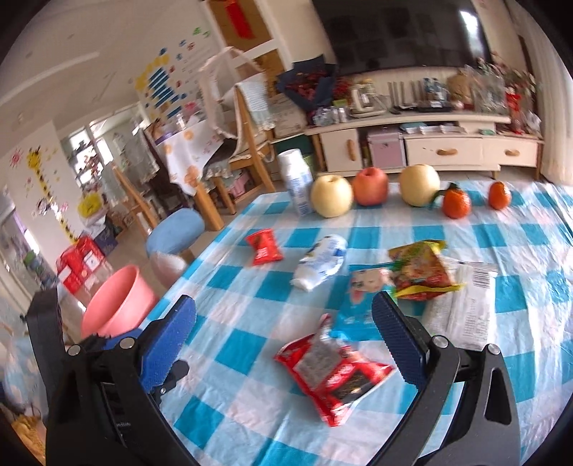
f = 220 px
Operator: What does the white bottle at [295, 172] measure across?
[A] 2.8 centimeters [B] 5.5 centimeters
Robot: B
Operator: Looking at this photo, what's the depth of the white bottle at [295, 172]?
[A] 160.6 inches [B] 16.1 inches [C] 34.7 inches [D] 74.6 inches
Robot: B
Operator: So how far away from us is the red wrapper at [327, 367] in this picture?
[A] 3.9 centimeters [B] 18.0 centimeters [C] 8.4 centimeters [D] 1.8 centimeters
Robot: B
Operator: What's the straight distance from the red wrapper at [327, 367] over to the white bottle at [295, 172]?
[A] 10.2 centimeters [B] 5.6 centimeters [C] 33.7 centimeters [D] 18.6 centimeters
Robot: C
